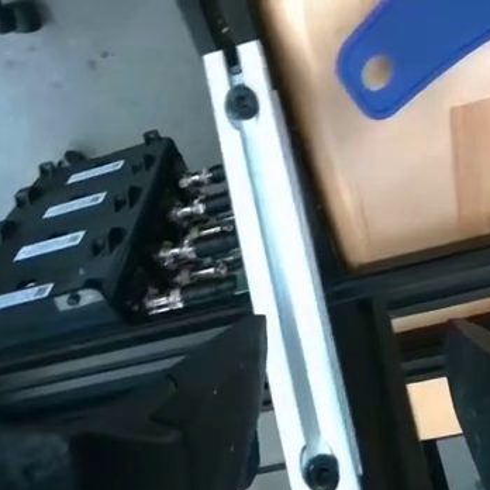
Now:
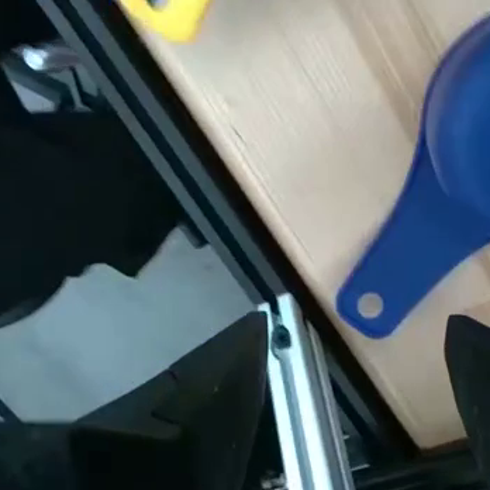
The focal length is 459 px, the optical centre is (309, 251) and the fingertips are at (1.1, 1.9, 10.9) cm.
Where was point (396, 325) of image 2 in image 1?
[401, 105]
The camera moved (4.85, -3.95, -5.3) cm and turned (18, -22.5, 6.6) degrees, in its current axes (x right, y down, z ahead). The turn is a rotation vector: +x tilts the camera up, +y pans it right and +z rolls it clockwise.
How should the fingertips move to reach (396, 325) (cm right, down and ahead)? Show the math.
Same point in image 1: (401, 105)
Lens distortion: small
Corrected for the turn = (401, 105) rotated by (-18, 22.5, -6.6) degrees = (593, 222)
Shift in x = 593 - 396 = 197 px
Pixels from centre = 593 - 309 = 284 px
Depth = (focal length * move right - pixels from centre * move ahead) / shift = (459 * 4.85 - 284 * (-5.3)) / 197 = (2226.15 - (-1505.2)) / 197 = 3731.35 / 197 = 18.9 cm
Right of the camera = (x - centre x) * depth / focal length = (396 - 309) * 18.9 / 459 = 3.6 cm
Down from the camera = (y - centre y) * depth / focal length = (325 - 251) * 18.9 / 459 = 3.0 cm
From the fingertips = (right, down, depth) - fingertips = (3.6, 3.0, 18.9) - (1.1, 1.9, 10.9) = (2.5, 1.1, 8.0) cm
Would the fingertips close on that exact spot? no
